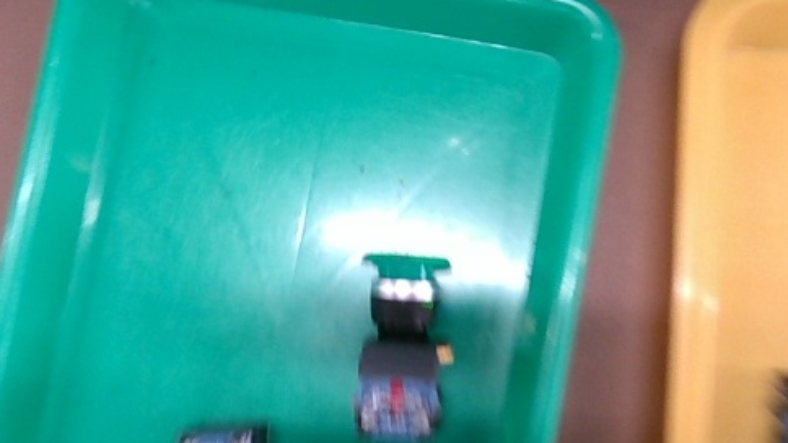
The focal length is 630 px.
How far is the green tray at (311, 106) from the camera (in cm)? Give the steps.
Actual span ≈ 24.6 cm
Edges: (0, 254), (570, 353)
Span in pixels = √((570 − 0)² + (353 − 254)²) = 579 px
Distance = focal length × actual span / span in pixels = 630 × 24.6 / 579 = 26.8 cm
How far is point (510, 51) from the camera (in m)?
0.29
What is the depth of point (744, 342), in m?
0.28
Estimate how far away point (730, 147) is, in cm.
28.6
